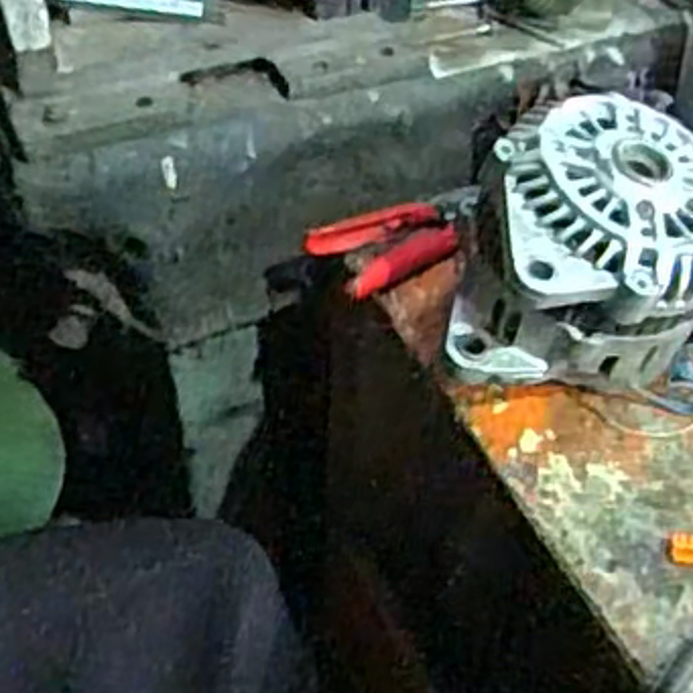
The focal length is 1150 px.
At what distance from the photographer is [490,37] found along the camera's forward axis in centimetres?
78.0

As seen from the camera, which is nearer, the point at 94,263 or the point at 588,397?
the point at 588,397

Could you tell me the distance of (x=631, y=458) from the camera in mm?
622

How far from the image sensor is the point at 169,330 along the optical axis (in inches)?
30.32

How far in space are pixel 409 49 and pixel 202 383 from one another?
0.272 meters

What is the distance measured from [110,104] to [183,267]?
11.2 centimetres

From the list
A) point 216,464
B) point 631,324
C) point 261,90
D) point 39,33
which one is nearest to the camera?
point 631,324

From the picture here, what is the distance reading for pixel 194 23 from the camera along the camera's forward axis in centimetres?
70.6

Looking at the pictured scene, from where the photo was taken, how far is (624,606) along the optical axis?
0.557 metres

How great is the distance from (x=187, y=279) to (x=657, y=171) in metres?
0.309

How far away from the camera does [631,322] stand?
1.867 feet

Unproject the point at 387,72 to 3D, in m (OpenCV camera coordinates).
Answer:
(0.026, -0.178, 0.734)

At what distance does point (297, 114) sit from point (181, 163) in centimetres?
7.9

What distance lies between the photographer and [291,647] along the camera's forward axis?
3.139ft

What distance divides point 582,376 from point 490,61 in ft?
0.794

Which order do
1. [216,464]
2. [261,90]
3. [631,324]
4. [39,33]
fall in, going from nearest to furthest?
[631,324] → [39,33] → [261,90] → [216,464]

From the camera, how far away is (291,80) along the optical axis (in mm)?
723

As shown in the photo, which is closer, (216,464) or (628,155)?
(628,155)

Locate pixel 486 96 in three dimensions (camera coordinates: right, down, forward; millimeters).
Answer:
(95, -170, 764)

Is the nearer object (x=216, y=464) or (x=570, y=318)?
(x=570, y=318)

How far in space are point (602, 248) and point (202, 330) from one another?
320 millimetres

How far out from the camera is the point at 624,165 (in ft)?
1.902

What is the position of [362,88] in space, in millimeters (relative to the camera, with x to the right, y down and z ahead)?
(10, -166, 729)
